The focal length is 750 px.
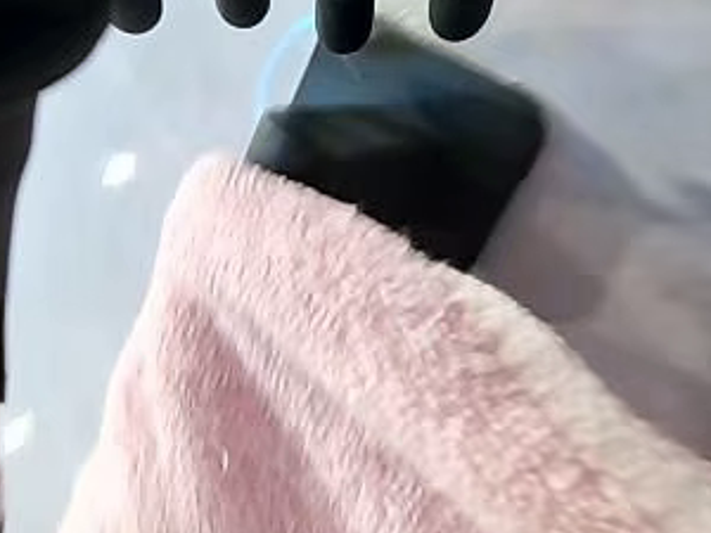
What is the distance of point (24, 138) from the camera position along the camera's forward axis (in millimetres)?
65

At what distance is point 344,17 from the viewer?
175 millimetres

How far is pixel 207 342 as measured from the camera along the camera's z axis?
165 millimetres

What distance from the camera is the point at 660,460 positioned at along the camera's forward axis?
0.152 m

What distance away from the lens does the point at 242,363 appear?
162 mm

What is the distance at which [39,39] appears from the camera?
5.7 cm

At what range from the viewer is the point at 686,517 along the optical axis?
14.7cm

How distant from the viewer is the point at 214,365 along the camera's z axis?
164 mm

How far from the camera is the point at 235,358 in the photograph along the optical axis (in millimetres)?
163
